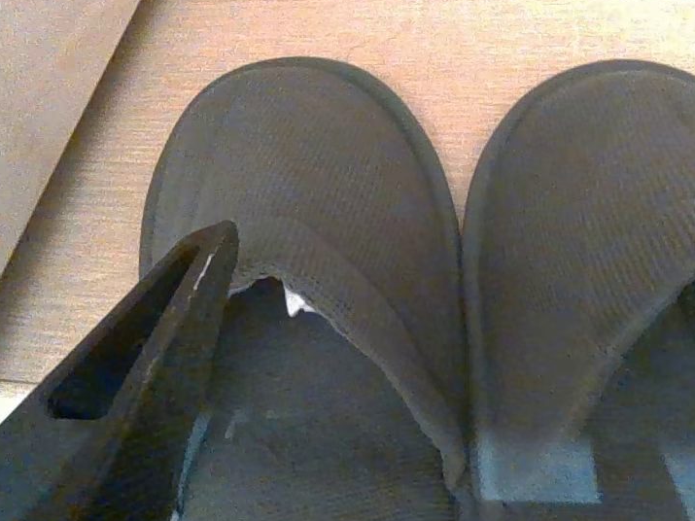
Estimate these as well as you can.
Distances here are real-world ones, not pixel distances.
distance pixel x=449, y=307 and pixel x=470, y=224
3.5cm
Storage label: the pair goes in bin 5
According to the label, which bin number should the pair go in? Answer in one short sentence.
The pair should go in bin 5.
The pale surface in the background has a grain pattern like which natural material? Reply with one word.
Wood
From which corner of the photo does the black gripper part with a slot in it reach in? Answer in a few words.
The lower left corner
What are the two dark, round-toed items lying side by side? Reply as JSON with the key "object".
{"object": "slippers"}
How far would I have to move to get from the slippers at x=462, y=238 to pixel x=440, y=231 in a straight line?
About 1.1cm.
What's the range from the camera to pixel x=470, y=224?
About 20.4cm.
